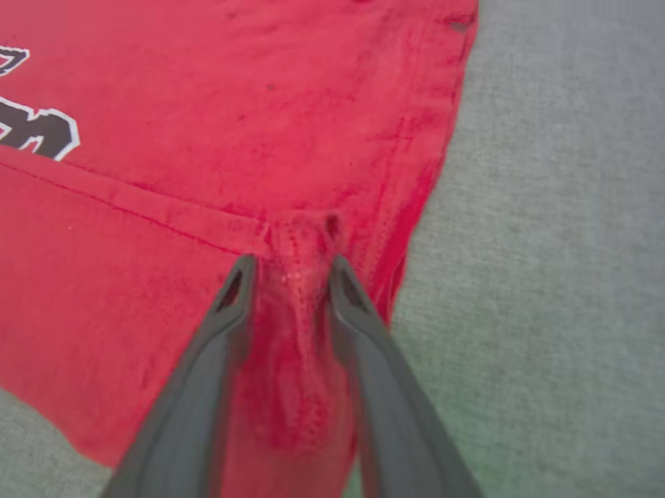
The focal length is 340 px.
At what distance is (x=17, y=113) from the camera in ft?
0.476

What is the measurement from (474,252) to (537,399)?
0.047 m

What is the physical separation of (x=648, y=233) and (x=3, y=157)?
0.270 m

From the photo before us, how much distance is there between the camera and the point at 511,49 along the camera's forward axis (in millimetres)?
159

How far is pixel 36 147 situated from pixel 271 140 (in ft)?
0.366

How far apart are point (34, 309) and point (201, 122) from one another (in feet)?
0.335

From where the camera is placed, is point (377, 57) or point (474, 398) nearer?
point (474, 398)

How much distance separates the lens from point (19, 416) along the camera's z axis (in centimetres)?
10.3

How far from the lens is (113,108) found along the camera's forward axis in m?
0.145

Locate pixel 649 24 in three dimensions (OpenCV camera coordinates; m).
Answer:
(0.151, -0.107, 0.170)

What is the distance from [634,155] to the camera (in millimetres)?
137

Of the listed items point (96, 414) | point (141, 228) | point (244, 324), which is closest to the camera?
point (244, 324)

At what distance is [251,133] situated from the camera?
0.451 feet

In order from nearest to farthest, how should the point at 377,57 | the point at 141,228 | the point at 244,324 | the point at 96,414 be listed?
the point at 244,324, the point at 96,414, the point at 141,228, the point at 377,57

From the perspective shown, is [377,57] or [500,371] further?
[377,57]

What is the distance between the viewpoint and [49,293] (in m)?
0.118

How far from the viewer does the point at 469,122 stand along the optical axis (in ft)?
0.465

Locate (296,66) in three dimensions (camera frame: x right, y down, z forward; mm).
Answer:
(-17, -85, 154)

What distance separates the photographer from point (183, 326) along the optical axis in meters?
0.114

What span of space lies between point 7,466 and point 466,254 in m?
0.173

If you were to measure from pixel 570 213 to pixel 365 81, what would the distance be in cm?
9.4

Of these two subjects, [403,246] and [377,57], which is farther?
[377,57]

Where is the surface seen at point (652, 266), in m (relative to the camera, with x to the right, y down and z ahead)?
(0.105, 0.006, 0.122)
